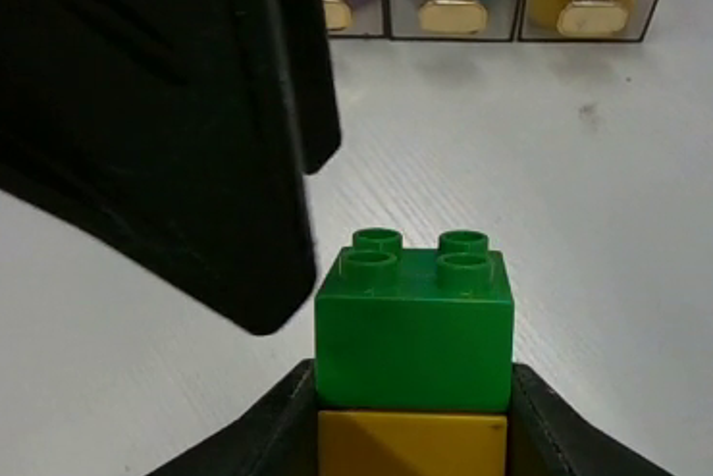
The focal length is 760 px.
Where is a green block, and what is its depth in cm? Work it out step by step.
Pixel: (411, 320)
Edge pixels: (316, 318), (512, 323)
Size in pixels = sqrt((512 - 316)^2 + (323 - 318)^2) = 196 px
Physical size: about 3.1 cm
Depth = focal length * physical size / size in pixels = 760 * 3.1 / 196 = 12.0 cm
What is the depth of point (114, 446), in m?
0.37
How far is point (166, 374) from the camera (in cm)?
38.1
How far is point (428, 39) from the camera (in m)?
0.47
